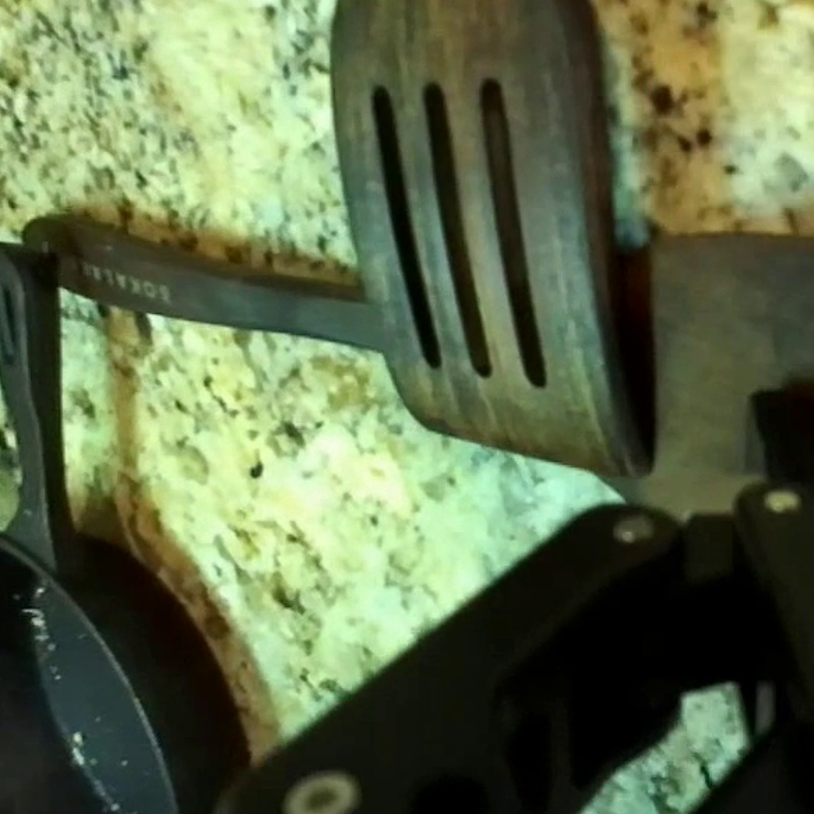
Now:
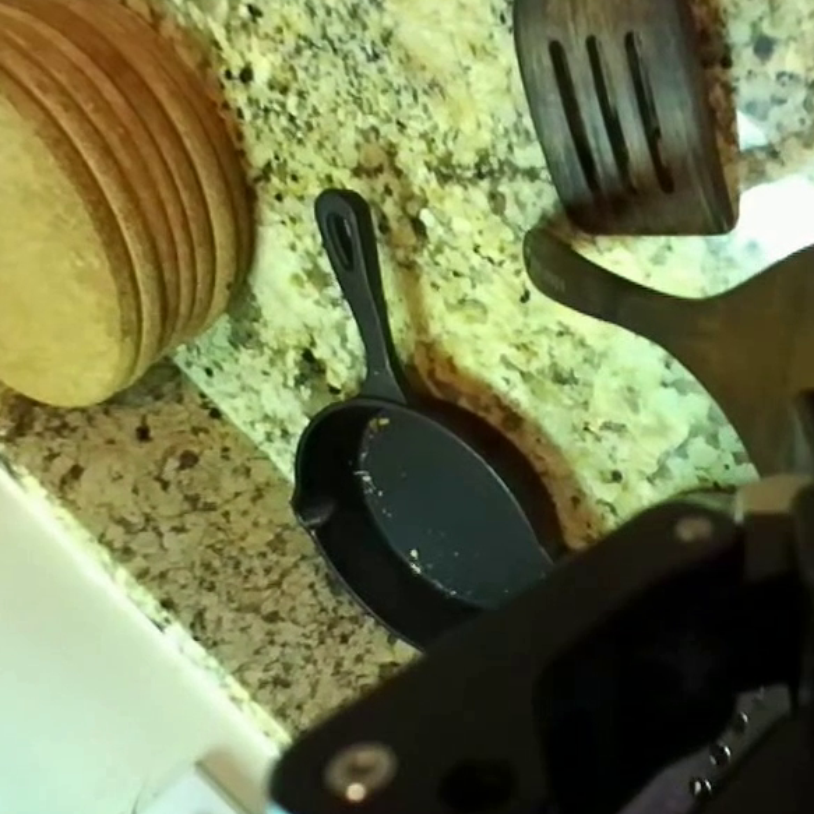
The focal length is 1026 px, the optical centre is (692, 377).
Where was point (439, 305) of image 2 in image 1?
[153, 437]
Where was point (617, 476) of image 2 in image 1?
hidden
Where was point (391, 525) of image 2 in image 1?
[58, 692]
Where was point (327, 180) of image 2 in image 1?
[47, 222]
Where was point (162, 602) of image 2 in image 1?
out of view
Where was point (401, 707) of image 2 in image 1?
on the gripper
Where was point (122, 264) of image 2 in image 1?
out of view
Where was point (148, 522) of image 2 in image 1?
out of view
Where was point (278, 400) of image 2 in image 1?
out of view
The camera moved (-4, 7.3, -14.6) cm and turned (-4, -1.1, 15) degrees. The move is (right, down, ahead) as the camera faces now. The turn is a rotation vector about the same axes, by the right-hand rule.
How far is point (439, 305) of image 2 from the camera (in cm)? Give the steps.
Same point in image 1: (153, 437)
Lens distortion: small
Without the rotation = (153, 437) rotated by (4, 1.1, -15) degrees = (205, 499)
Parallax in x = 205 - 439 = -234 px
Pixels from centre = 205 - 692 = -487 px
Depth = (focal length * move right - pixels from centre * move ahead) / parallax = (1026 * (-4) - (-487) * (-14.6)) / (-234) = (-4104 - 7110.2) / (-234) = -11214.2 / (-234) = 47.9 cm
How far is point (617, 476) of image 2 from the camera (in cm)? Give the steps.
Same point in image 1: hidden, so can't triangulate
Depth: about 47.3 cm
